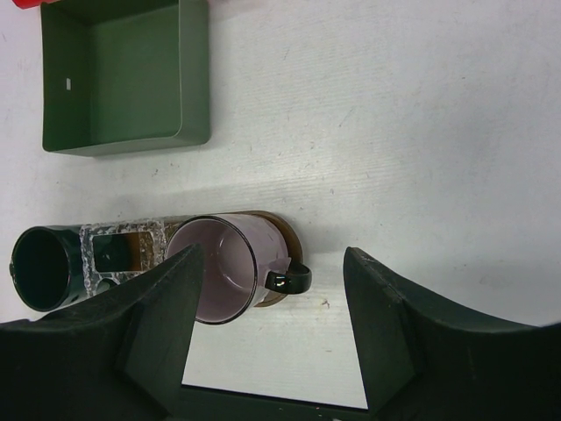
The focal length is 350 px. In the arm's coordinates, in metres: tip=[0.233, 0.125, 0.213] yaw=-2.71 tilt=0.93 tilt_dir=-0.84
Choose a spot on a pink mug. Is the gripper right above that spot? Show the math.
Pink mug: pixel (240, 267)
Spot straight below the gripper: (352, 229)
Offset right in the picture ≈ -0.111 m
Offset up in the picture ≈ -0.041 m
Picture right, in the arm's axes = (cos(yaw), sin(yaw)) = (cos(-2.71), sin(-2.71)) = (-0.908, -0.418)
Picture up, in the arm's axes = (-sin(yaw), cos(yaw)) = (0.418, -0.908)
Move = offset right × picture right + offset up × picture up = -0.111 × (-0.908, -0.418) + (-0.041) × (0.418, -0.908) = (0.084, 0.084) m
Target = tip + move = (0.233, 0.125) + (0.084, 0.084) = (0.317, 0.209) m
Distance to move = √(0.084² + 0.084²) = 0.119 m
Lined up (within 0.02 m)? 0.119 ≥ 0.02, so no
